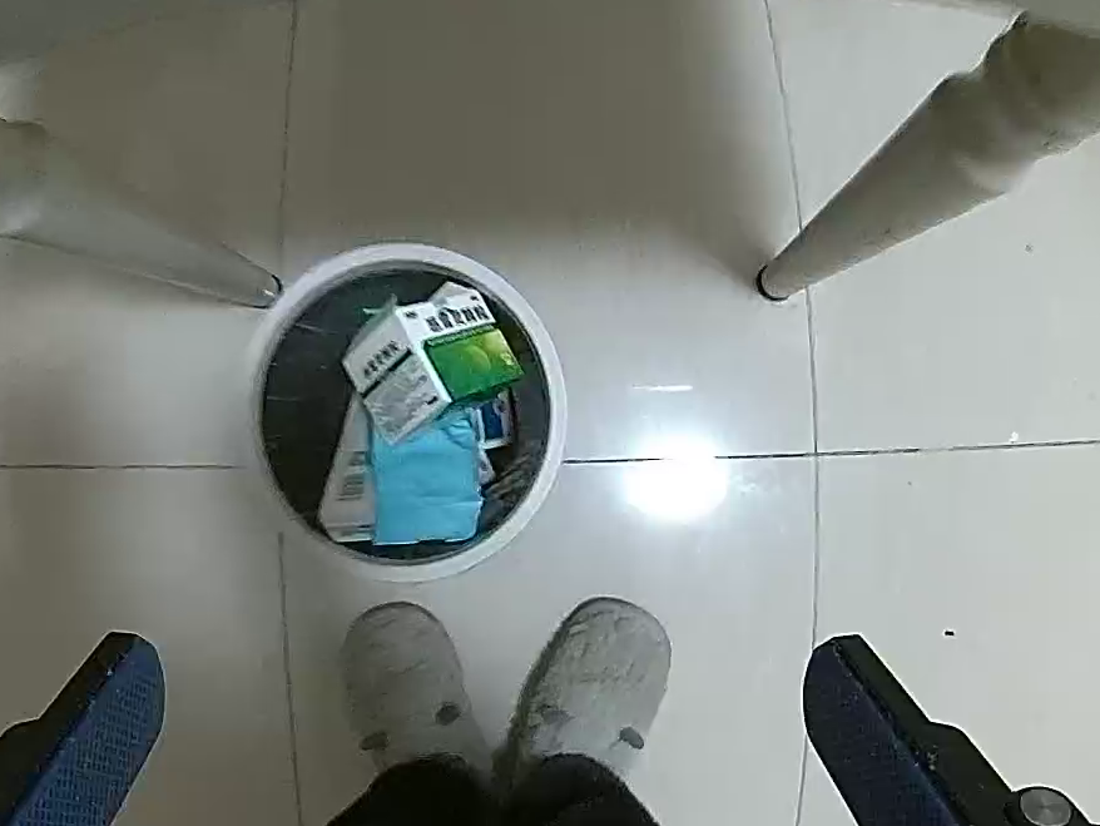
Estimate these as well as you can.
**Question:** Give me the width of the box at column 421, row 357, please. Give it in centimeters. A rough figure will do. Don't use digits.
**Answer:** Twelve centimetres

